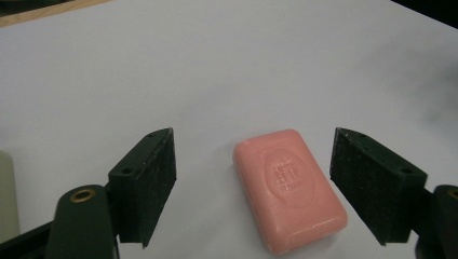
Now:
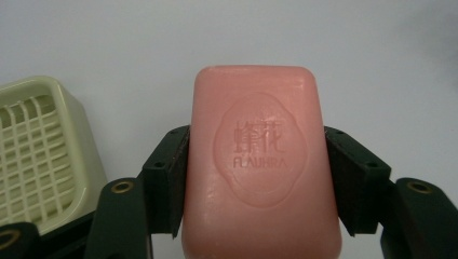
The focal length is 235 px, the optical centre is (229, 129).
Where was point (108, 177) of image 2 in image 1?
hidden
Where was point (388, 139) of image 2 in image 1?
hidden
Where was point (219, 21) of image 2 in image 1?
[178, 61]
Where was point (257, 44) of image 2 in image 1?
[216, 84]
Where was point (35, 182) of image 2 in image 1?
out of view
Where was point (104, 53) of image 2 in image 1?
[49, 98]
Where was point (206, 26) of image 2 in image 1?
[164, 67]
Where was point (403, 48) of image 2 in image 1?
[367, 83]
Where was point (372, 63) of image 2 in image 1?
[335, 99]
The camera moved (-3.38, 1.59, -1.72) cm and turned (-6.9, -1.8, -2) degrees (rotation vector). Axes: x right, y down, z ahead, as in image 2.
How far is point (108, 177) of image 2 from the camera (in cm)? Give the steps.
Match in image 1: hidden, so can't triangulate
Depth ≈ 17.5 cm
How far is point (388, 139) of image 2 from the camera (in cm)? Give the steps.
Match in image 1: hidden, so can't triangulate
Depth ≈ 20.1 cm
